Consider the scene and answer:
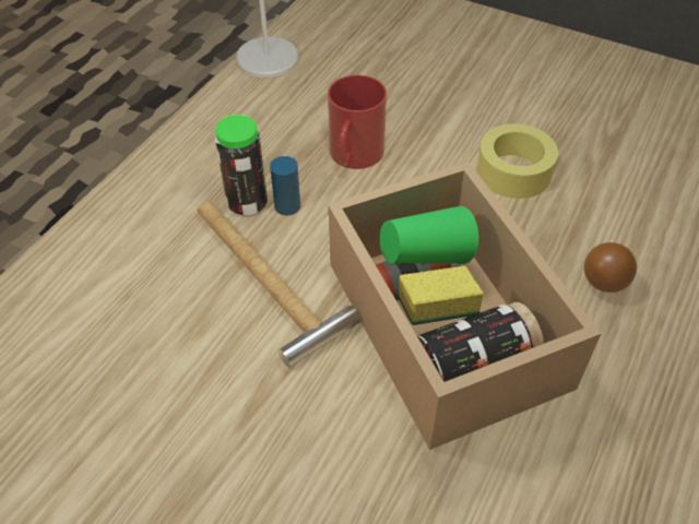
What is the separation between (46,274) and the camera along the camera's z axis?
104.3cm

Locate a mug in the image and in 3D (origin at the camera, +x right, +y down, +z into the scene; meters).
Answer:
[356, 126], at (0.010, -0.198, 1.109)

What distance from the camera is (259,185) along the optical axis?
3.525 ft

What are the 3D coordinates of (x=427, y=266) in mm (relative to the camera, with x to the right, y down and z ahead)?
(100, 6, 980)

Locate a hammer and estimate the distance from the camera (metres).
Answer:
(281,294), 0.989 metres

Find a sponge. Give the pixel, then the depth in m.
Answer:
(439, 295), 0.878 m

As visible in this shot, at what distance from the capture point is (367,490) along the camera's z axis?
843 millimetres

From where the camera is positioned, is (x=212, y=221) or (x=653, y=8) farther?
(x=653, y=8)

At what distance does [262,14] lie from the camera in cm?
128.0

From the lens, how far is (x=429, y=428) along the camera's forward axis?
2.777 feet

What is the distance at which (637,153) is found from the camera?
119.5 cm

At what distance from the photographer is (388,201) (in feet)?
3.220

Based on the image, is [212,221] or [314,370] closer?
[314,370]

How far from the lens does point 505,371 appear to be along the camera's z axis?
803mm

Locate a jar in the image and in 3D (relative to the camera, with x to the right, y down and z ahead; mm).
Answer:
(482, 340), at (152, 89, 872)

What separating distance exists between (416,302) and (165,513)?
35.9cm

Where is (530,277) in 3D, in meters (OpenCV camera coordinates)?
(0.218, 0.019, 0.919)

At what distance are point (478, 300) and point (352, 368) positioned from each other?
0.180m

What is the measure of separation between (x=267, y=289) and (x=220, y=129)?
222 mm

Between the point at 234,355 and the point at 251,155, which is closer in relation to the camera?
the point at 234,355

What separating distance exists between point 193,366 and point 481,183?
0.431 meters
